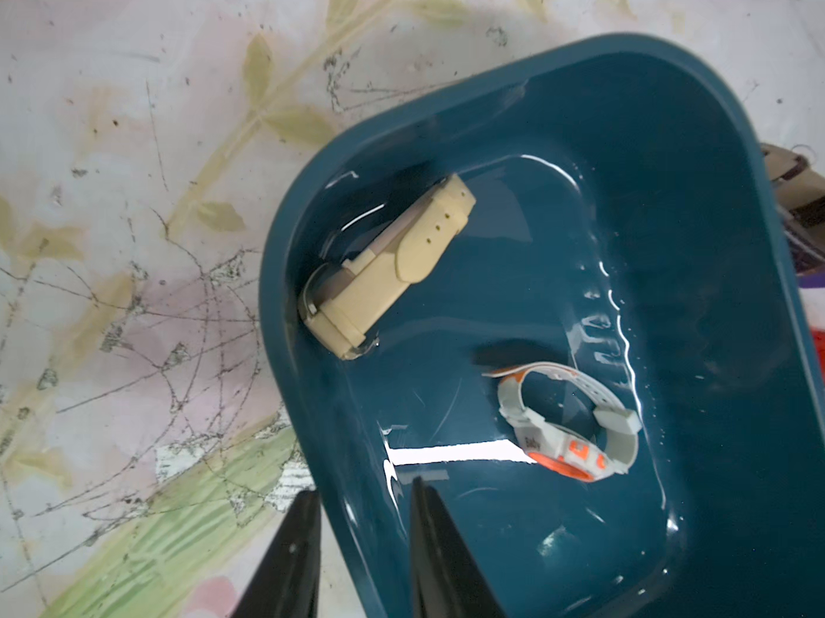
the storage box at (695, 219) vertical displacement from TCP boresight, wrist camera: up: 4.3cm
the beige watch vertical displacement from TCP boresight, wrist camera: up: 3.4cm
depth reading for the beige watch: 13.5cm
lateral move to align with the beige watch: right: 0.6cm
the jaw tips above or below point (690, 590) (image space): above
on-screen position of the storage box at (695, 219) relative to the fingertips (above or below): above
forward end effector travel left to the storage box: 7.9cm
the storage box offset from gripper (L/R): right: 12.2cm
